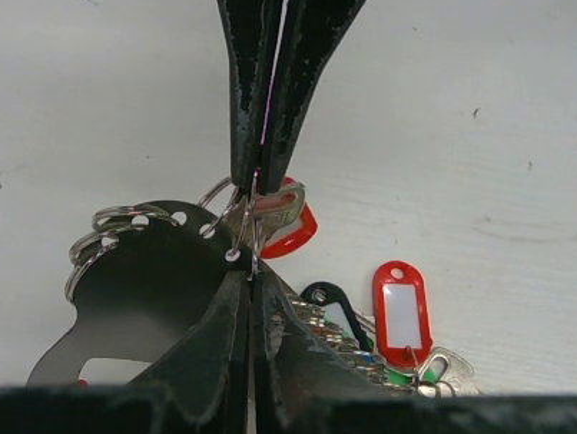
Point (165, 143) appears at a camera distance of 287 millimeters.
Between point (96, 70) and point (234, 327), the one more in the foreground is point (234, 327).
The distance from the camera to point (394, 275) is 251 millimeters.
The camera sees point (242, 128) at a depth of 122 millimeters.
